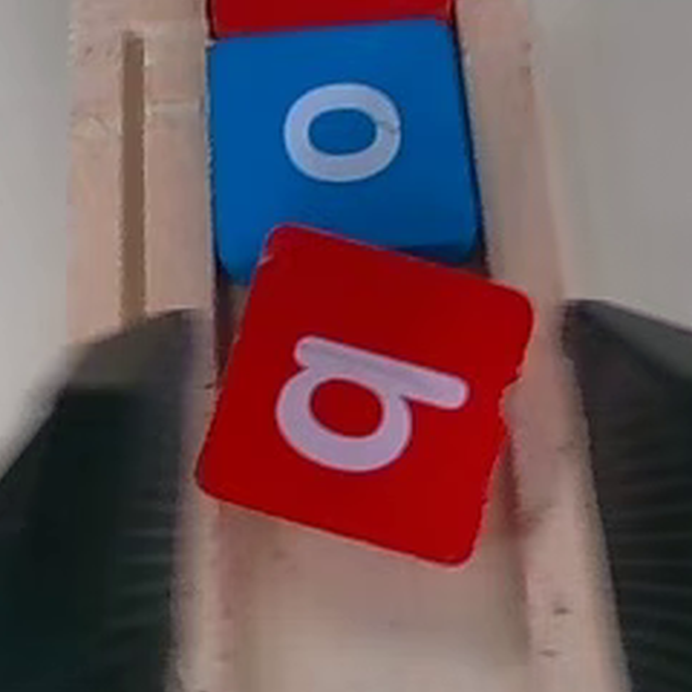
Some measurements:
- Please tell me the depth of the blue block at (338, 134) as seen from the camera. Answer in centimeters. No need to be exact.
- 13 centimeters
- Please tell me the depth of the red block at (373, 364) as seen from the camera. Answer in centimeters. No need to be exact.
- 11 centimeters
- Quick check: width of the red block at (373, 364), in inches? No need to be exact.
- 1 inch
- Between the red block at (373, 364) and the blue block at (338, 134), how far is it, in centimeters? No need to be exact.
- 3 centimeters
